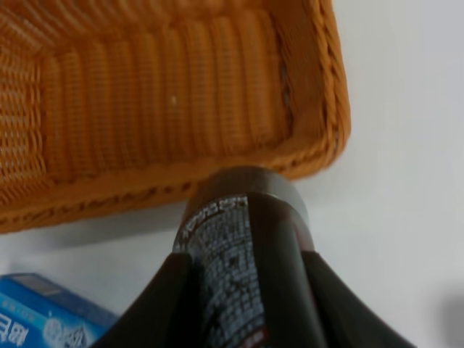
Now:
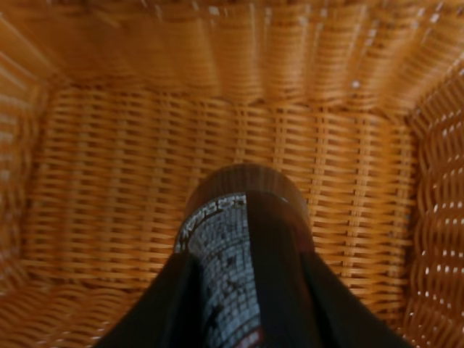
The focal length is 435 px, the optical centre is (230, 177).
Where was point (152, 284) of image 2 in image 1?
on the gripper
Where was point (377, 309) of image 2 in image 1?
on the gripper
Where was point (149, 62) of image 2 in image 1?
[93, 19]
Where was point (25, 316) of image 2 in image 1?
[53, 194]
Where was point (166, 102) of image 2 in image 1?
[115, 47]
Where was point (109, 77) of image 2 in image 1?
[75, 41]
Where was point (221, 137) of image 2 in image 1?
[155, 57]
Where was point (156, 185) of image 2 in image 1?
[121, 101]
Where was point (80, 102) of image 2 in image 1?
[62, 65]
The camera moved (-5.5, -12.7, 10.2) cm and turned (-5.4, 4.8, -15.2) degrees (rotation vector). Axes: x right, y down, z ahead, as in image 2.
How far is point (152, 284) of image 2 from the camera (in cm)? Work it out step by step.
Same point in image 1: it moves with the camera, so can't triangulate
Depth by eye ≈ 9.4 cm
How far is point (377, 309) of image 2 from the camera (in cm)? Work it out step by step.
Same point in image 1: it moves with the camera, so can't triangulate
Depth by eye ≈ 8.7 cm
